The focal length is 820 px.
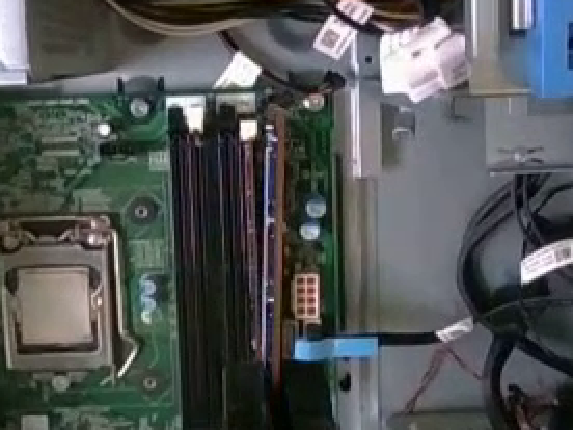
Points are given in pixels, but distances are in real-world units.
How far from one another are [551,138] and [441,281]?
0.095 metres

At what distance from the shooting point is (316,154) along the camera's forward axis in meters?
0.345

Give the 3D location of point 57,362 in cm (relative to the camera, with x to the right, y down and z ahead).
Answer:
(-9.8, 6.3, 34.8)

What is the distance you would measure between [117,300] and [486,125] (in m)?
0.164

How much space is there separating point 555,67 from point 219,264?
185 mm

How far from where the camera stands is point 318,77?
347mm

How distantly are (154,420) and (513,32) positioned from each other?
24.0cm

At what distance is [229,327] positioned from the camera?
349 millimetres

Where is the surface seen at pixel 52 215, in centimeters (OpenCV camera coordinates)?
(-9.8, 0.0, 33.9)

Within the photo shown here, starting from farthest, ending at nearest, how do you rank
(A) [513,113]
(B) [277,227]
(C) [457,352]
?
1. (C) [457,352]
2. (B) [277,227]
3. (A) [513,113]

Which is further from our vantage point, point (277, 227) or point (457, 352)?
point (457, 352)

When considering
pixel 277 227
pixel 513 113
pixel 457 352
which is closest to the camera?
pixel 513 113

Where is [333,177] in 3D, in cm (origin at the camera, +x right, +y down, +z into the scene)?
(1.9, -1.6, 35.0)

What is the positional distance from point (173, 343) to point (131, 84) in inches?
4.43

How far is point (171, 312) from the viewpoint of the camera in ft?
1.158

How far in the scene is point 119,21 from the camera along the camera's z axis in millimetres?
336

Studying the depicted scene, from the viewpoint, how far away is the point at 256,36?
34.3 cm

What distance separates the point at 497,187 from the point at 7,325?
220mm

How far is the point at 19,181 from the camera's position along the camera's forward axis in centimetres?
33.6

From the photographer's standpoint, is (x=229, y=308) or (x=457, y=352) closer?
(x=229, y=308)

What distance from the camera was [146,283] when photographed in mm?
345

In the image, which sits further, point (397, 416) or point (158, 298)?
point (397, 416)

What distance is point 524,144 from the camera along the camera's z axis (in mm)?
307
